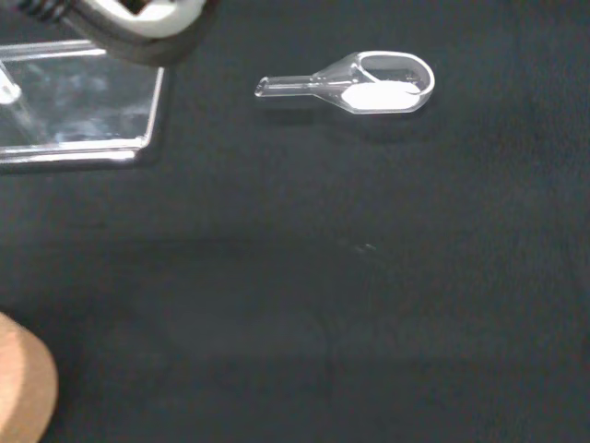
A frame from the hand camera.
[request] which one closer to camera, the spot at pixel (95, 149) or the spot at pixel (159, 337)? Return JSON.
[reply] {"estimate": "spot at pixel (159, 337)"}
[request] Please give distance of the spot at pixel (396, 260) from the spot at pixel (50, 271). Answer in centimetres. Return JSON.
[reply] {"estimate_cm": 18.8}
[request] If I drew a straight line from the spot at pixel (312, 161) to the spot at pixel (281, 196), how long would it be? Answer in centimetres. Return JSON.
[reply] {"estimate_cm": 2.9}
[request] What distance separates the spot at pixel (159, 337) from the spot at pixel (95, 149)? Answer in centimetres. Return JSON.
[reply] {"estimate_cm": 13.6}
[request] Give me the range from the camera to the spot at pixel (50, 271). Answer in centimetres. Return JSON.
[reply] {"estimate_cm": 31.1}
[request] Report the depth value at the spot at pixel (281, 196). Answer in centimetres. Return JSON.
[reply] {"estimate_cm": 32.1}
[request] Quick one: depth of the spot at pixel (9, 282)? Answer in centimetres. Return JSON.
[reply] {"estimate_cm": 31.0}
